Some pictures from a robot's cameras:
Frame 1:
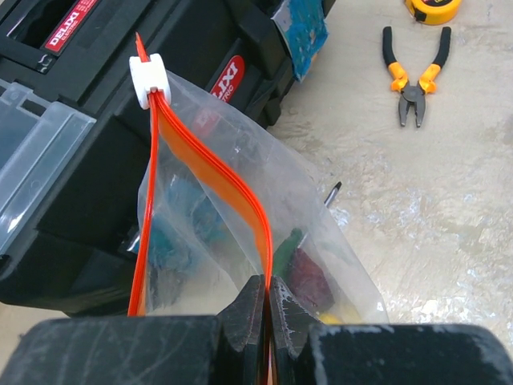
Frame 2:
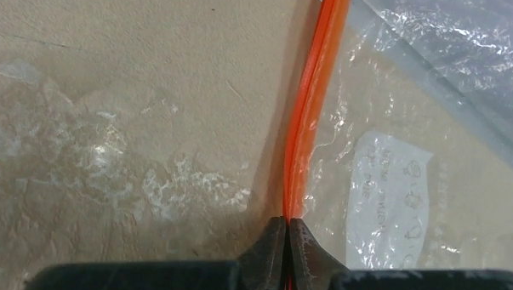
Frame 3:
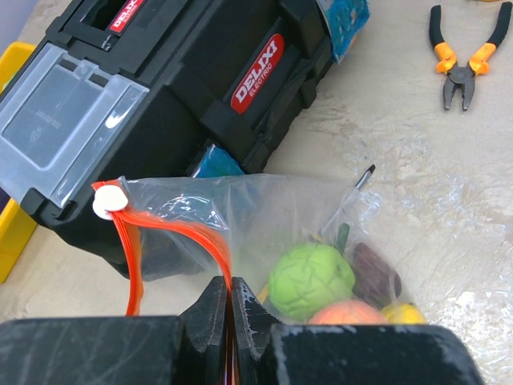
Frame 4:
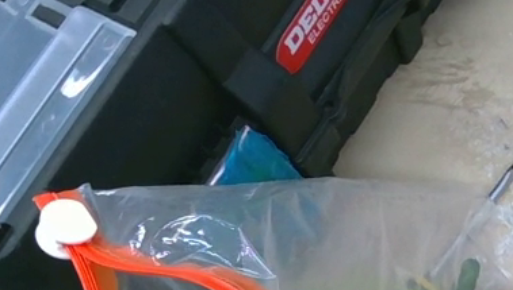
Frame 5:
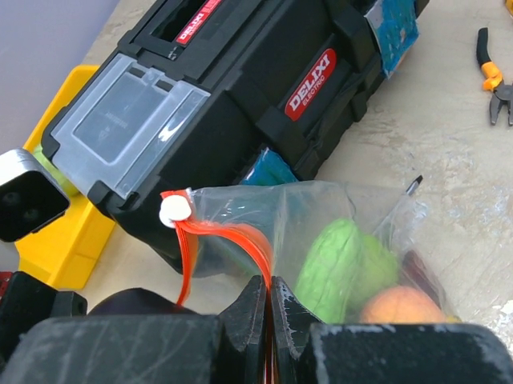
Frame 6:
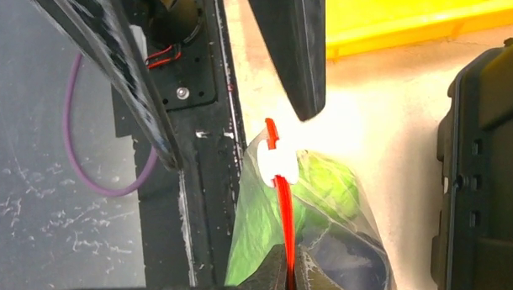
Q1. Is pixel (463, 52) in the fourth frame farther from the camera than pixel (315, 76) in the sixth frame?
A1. Yes

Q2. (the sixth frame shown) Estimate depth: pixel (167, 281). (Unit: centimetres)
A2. Approx. 36.8 cm

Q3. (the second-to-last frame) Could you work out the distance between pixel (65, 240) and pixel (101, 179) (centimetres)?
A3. Approx. 36.7 cm

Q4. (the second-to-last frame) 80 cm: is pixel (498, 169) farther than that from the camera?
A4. No

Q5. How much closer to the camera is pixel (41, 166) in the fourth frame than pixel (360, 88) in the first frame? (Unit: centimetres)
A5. 17.8 cm

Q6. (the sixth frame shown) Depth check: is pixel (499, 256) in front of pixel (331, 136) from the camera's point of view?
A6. Yes

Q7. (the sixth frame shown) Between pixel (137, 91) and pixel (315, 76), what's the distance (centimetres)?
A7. Approx. 4.8 cm

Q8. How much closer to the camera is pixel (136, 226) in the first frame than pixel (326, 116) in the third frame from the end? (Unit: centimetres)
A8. 5.1 cm

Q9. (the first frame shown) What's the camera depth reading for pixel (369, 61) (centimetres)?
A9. Approx. 42.6 cm

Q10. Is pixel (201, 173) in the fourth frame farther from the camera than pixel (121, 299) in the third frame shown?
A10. No

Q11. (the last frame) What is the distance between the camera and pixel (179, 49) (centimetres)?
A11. Approx. 42.0 cm

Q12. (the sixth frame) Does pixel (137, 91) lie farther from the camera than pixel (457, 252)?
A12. No

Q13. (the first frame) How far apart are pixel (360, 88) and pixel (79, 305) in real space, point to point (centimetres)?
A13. Approx. 36.5 cm

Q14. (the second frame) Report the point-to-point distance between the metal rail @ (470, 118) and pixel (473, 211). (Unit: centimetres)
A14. Approx. 6.4 cm

